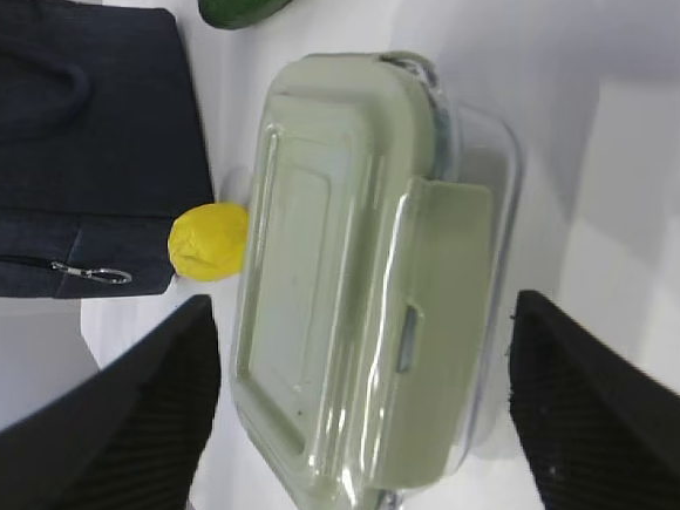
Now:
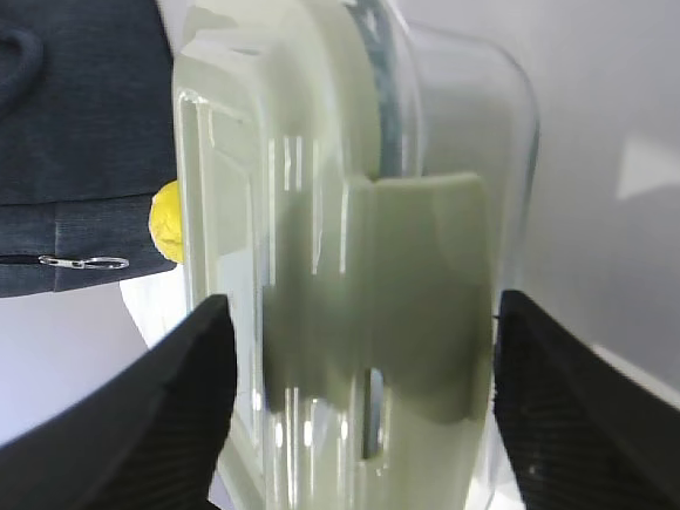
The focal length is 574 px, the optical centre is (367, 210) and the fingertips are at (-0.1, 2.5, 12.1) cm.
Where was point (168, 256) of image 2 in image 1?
[181, 271]
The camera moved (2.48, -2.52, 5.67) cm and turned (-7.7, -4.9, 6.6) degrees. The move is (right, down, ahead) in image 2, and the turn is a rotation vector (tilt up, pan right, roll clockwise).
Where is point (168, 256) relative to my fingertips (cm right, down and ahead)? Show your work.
Same point in image 1: (181, 271)
Lens distortion: small
Corrected for the turn = (181, 271) rotated by (7.7, 4.9, -6.6) degrees = (239, 211)
Shift in x = 239 - 168 = 71 px
Pixels from centre = 239 - 367 = -128 px
Depth = (focal length * move right - pixels from centre * move ahead) / shift = (574 * 2.48 - (-128) * 5.67) / 71 = (1423.52 - (-725.76)) / 71 = 2149.28 / 71 = 30.3 cm
Right of the camera = (x - centre x) * depth / focal length = (168 - 367) * 30.3 / 574 = -10.5 cm
Down from the camera = (y - centre y) * depth / focal length = (256 - 210) * 30.3 / 574 = 2.4 cm
Offset = (right, down, depth) - fingertips = (-10.5, 2.4, 30.3) - (-0.1, 2.5, 12.1) = (-10.4, -0.1, 18.2) cm
Between the fingers? no
